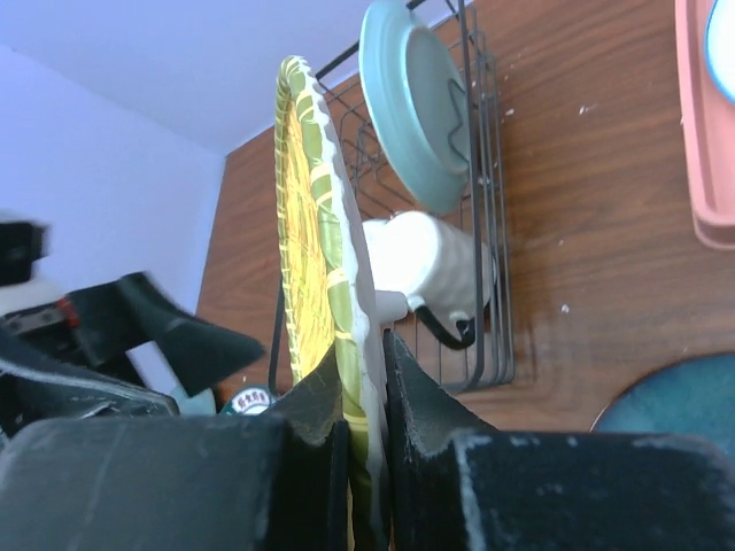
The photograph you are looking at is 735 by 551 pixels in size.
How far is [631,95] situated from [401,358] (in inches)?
15.96

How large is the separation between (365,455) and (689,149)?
1.142 feet

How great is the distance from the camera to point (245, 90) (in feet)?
2.589

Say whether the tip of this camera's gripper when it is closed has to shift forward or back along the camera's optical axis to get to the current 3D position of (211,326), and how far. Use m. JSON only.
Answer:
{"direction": "forward", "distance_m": 0.157}

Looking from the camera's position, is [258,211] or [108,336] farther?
[258,211]

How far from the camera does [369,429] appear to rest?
0.088 metres

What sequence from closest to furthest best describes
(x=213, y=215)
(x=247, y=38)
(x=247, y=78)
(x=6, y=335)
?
(x=6, y=335) → (x=247, y=38) → (x=247, y=78) → (x=213, y=215)

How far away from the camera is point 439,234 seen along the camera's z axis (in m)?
0.370

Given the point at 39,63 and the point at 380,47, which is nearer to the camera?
the point at 380,47

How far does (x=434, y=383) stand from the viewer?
9.5cm

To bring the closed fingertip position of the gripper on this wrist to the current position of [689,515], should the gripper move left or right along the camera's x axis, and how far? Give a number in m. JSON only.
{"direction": "right", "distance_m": 0.022}

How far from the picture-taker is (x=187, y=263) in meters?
0.925

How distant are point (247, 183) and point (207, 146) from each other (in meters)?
0.179

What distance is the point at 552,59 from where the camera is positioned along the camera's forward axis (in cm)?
46.4

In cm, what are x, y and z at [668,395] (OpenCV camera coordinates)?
(19.3, 7.5, 29.6)

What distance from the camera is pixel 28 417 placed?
9.04 inches

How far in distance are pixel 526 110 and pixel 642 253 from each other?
20.1 cm

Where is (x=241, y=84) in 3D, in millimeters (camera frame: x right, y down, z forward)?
(-234, -343, 776)

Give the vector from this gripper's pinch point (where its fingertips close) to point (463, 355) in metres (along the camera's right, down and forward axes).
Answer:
(0.087, 0.053, 0.295)

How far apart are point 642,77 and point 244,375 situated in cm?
63.6

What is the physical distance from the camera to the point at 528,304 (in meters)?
0.414

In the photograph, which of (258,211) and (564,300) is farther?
(258,211)

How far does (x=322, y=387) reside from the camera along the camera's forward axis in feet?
0.305

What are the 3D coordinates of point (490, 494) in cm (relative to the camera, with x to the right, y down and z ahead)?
(0.8, 1.4, 3.1)

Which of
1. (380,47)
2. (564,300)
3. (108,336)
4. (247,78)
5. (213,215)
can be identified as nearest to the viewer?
(108,336)

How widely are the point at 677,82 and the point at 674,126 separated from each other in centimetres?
4.2

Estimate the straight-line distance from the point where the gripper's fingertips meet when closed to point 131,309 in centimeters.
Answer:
24.2
